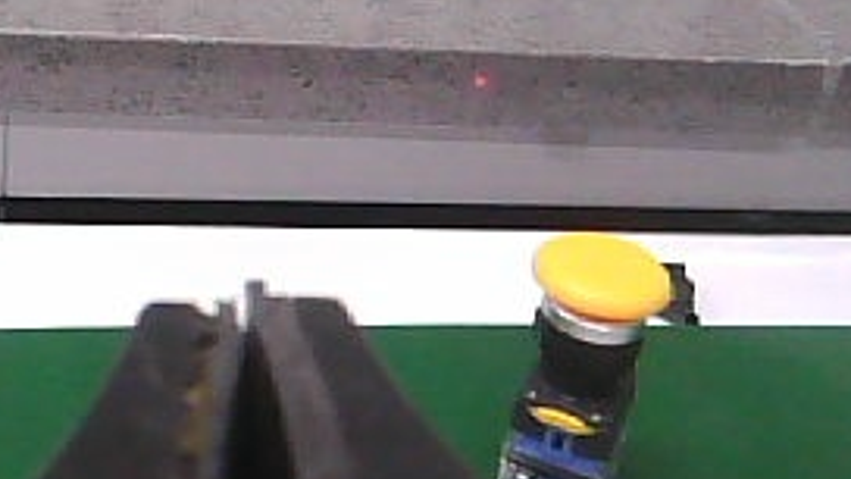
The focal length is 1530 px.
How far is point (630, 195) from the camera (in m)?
0.730
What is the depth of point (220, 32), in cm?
66.6
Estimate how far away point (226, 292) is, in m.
0.652
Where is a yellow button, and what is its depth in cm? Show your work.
Position in the image: (596, 273)
Edges: (536, 277), (667, 277)
Size in pixels = 667 - 536 = 131 px
Real size ≈ 3.5 cm
Depth = focal length · real size / size in pixels = 1530 · 3.5 / 131 = 40.9 cm
